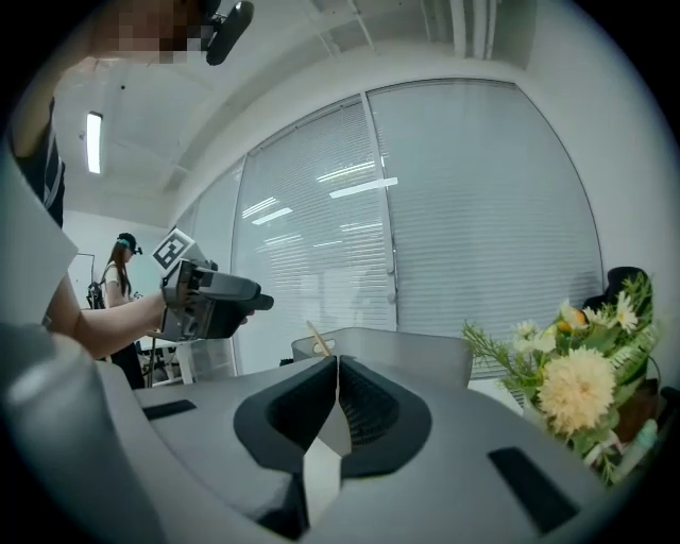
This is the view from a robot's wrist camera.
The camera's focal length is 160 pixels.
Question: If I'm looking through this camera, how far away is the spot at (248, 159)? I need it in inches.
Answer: 46.7

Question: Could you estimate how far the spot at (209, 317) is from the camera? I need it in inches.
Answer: 7.4

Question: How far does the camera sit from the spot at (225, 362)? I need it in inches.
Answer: 42.1

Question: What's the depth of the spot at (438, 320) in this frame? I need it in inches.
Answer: 21.3

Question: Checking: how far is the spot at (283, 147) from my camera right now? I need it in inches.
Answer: 39.2

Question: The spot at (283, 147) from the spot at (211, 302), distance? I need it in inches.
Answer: 51.7

